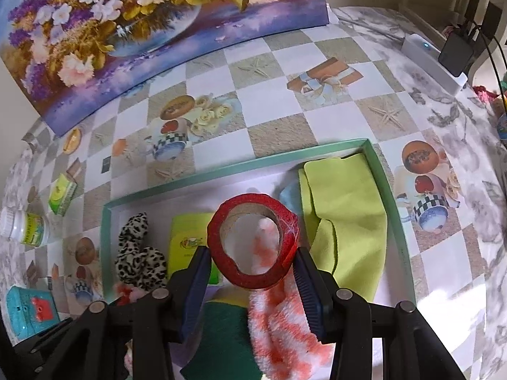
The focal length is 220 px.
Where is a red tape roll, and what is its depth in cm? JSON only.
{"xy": [250, 203], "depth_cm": 12.7}
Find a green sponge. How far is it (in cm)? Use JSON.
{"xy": [222, 369], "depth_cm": 13.9}
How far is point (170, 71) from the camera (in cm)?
30.9
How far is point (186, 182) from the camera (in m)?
0.207
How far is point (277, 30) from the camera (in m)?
0.283
